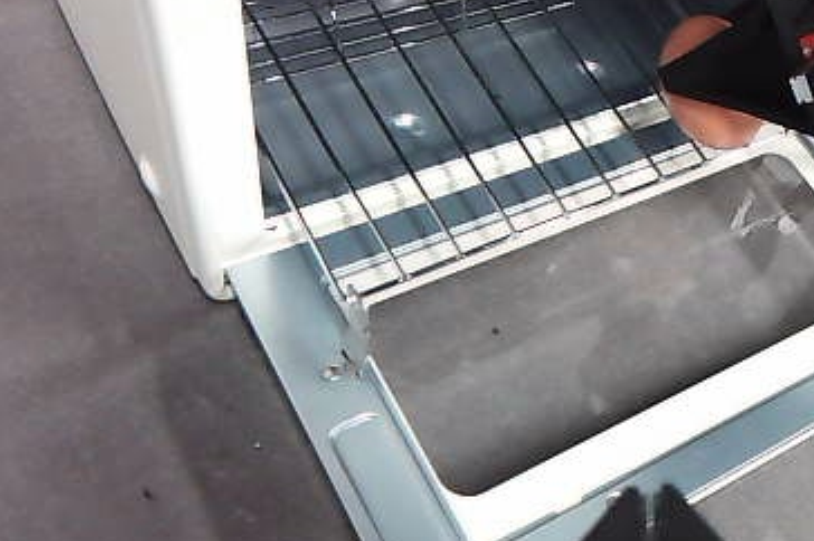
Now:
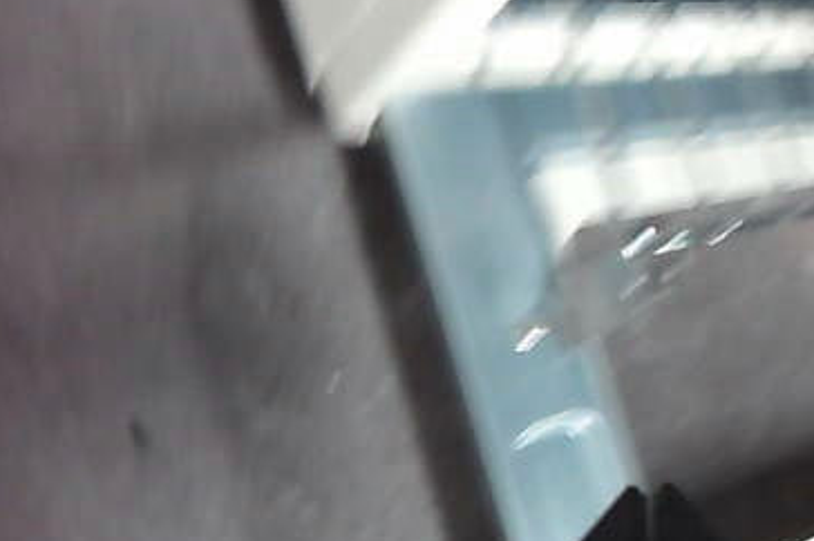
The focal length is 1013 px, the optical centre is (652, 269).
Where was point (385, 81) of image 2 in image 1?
[210, 263]
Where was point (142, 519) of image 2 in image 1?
[154, 537]
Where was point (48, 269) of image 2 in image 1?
[85, 420]
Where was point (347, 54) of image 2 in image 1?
[191, 256]
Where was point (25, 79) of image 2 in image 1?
[60, 327]
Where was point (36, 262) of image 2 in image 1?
[79, 418]
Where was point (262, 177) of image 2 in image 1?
[199, 341]
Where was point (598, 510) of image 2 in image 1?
[395, 463]
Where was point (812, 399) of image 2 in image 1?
[619, 380]
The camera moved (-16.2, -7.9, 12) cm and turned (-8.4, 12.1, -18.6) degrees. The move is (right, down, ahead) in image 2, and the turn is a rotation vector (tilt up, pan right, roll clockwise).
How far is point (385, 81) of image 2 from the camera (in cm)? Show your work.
In image 1: (210, 263)
Lens distortion: small
With the camera's turn undone = (210, 263) rotated by (8.4, -12.1, 18.6) degrees = (-30, -96)
Shift in x = -30 − 385 = -415 px
Pixels from centre = -30 − 652 = -682 px
Depth = (focal length × move right − pixels from centre × move ahead) ÷ shift = (1013 × (-16.2) − (-682) × 12) ÷ (-415) = (-16410.6 − (-8184)) ÷ (-415) = -8226.6 ÷ (-415) = 19.8 cm
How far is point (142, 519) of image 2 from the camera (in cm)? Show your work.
In image 1: (154, 537)
Lens distortion: small
With the camera's turn undone = (154, 537) rotated by (8.4, -12.1, 18.6) degrees = (-178, 182)
Shift in y = 182 − 519 = -337 px
Pixels from centre = 182 − 269 = -87 px
Depth = (focal length × move down − pixels from centre × move ahead) ÷ shift = (1013 × (-7.9) − (-87) × 12) ÷ (-337) = (-8002.7 − (-1044)) ÷ (-337) = -6958.7 ÷ (-337) = 20.6 cm
